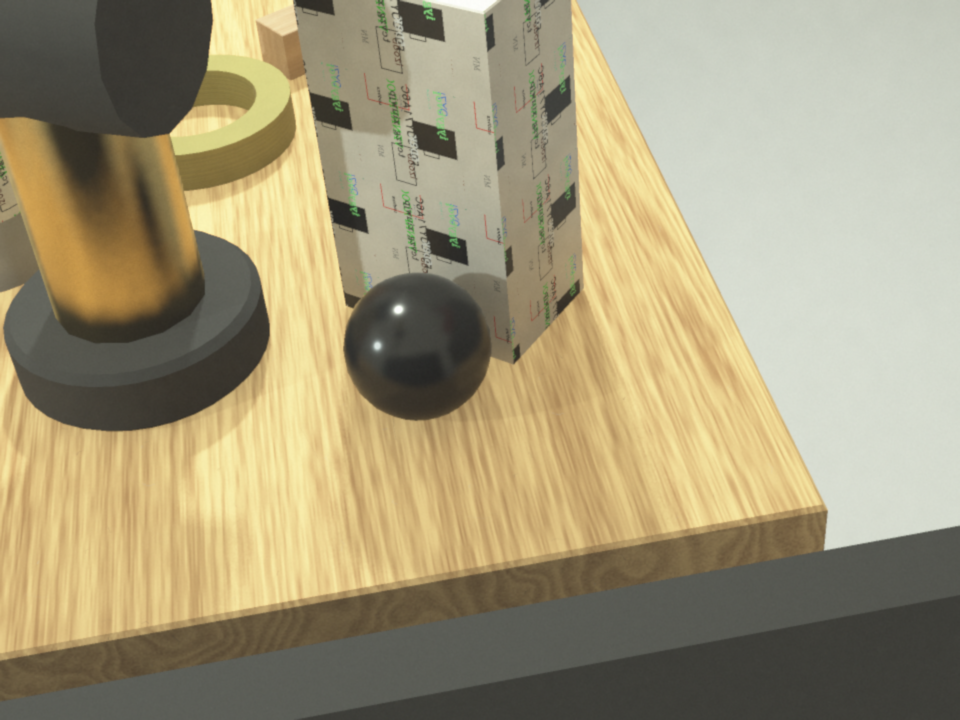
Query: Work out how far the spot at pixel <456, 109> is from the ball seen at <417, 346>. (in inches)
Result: 4.0
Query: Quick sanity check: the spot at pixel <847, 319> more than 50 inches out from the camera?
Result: yes
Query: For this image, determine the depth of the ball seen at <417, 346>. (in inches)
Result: 25.2
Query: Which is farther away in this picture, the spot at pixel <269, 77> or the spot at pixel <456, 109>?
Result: spot at pixel <269, 77>
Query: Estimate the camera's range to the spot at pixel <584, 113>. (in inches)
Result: 34.7
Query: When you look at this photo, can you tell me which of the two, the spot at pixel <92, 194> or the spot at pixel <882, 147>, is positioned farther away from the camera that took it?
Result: spot at pixel <882, 147>
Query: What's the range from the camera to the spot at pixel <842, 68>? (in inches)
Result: 97.3
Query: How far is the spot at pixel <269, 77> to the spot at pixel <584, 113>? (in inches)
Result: 7.5
